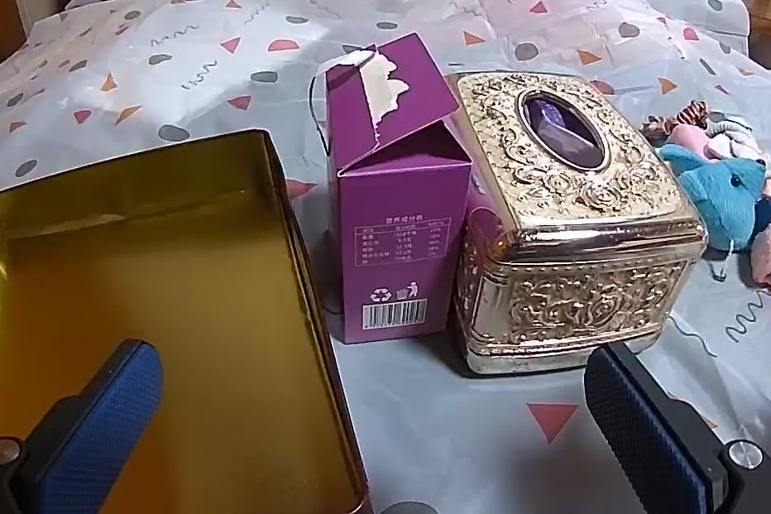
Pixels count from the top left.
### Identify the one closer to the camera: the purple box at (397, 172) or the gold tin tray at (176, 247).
The purple box

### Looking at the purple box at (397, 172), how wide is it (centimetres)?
6.0 centimetres

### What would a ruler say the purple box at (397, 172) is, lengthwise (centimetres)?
16.2 centimetres

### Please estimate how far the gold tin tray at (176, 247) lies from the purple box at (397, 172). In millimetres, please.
205 millimetres

